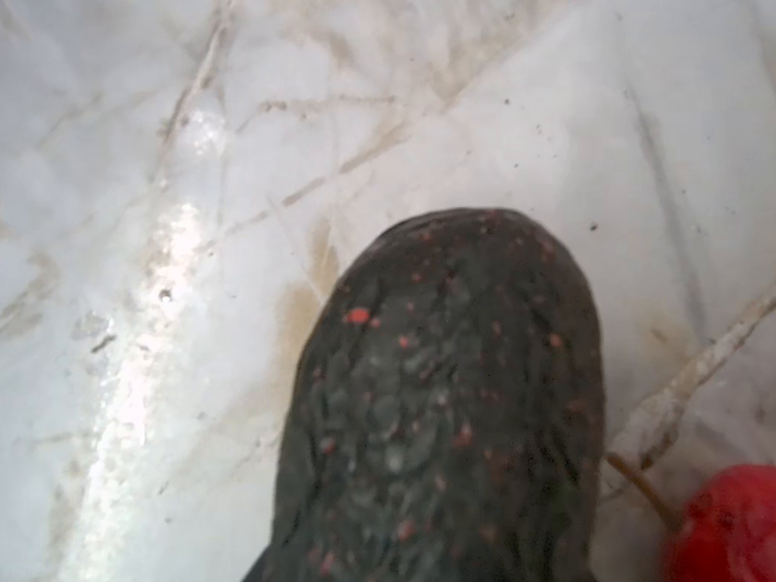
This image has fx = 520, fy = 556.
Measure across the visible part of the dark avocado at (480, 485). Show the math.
Actual size ≈ 4.3 cm
Edges: (279, 463), (594, 498)
Apparent size = sqrt((594 - 279)^2 + (498 - 463)^2) = 317 px
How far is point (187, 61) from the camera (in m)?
0.12
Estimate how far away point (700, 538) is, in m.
0.09
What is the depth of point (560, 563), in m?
0.07
